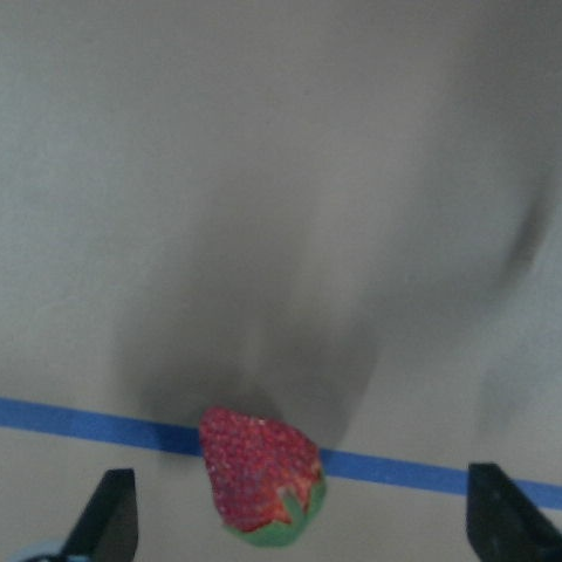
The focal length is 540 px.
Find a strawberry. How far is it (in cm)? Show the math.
Location: (264, 468)
Endpoints: (212, 483), (320, 462)
Span in the image = √((320 - 212)² + (483 - 462)²) = 110 px
True span ≈ 2.9 cm
Distance from the camera = focal length · true span / span in the image = 540 · 2.9 / 110 = 14.2 cm
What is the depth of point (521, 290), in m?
0.150
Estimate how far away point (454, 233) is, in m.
0.141
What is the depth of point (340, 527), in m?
0.181
